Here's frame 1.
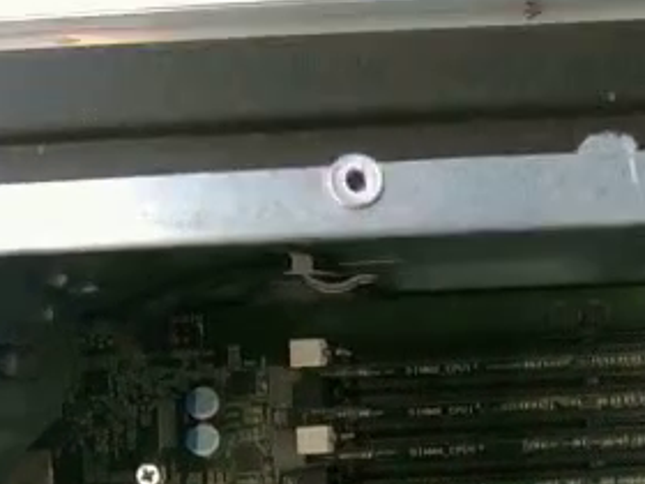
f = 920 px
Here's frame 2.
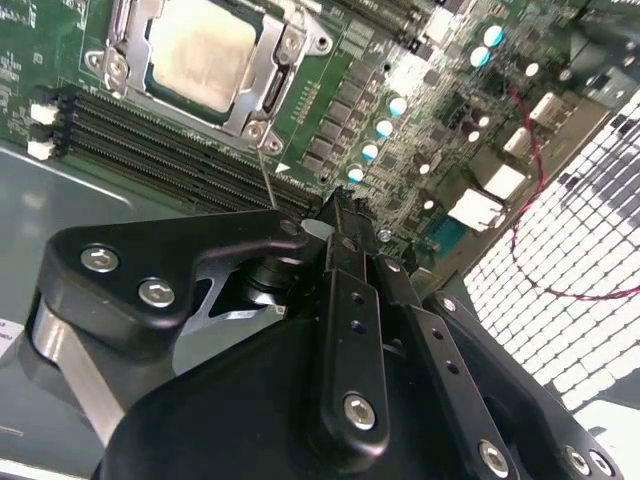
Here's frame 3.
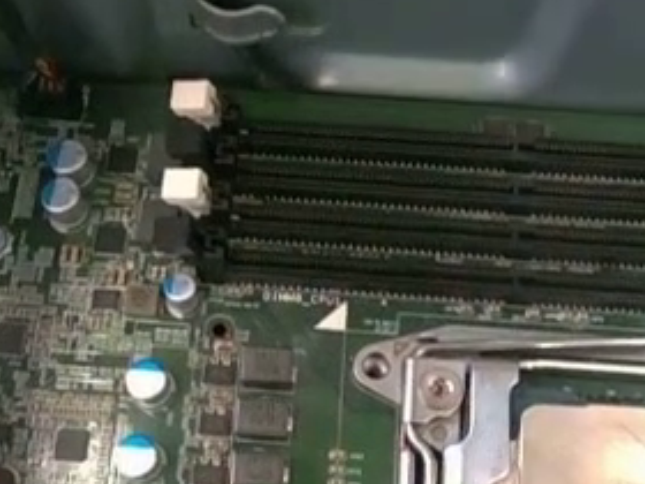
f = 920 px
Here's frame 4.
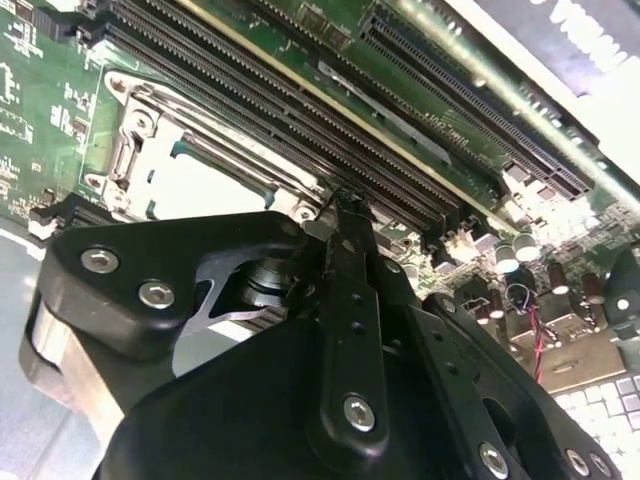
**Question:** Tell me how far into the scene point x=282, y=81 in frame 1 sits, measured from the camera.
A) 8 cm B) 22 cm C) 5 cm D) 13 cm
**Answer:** A)

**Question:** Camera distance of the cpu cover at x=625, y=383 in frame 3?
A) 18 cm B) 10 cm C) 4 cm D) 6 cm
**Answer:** A)

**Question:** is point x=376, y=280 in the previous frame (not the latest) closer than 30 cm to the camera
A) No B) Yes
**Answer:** B)

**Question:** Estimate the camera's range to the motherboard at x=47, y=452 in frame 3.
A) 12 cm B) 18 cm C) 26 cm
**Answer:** B)

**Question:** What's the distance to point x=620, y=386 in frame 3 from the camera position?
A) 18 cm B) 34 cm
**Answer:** A)

